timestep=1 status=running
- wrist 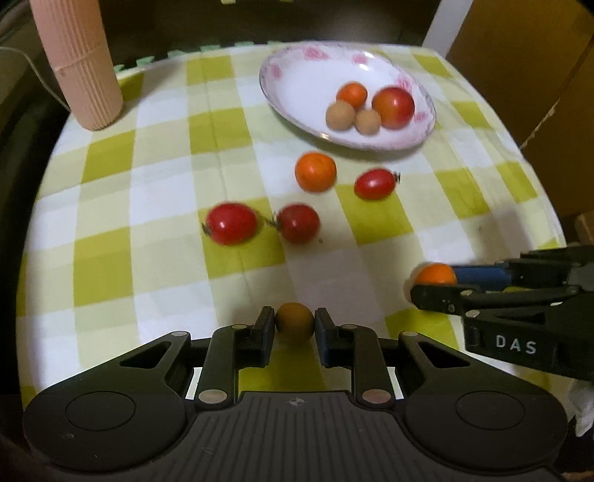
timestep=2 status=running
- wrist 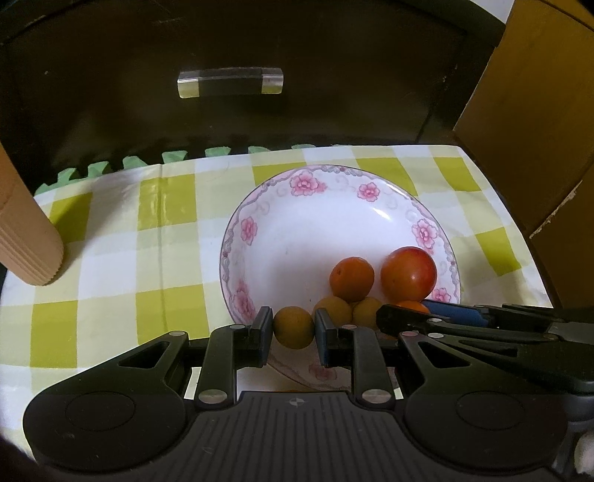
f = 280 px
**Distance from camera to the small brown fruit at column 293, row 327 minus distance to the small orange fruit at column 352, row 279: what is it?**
around -43 mm

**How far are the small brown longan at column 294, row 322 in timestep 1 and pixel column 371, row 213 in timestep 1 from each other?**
around 120 mm

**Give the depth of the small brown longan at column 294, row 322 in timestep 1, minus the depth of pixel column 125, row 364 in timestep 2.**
72 mm

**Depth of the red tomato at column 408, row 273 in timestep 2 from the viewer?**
around 177 mm

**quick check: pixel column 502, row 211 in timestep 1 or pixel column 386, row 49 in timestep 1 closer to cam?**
pixel column 502, row 211 in timestep 1

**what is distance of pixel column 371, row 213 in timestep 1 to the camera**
around 220 mm

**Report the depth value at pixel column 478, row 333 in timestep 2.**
around 99 mm

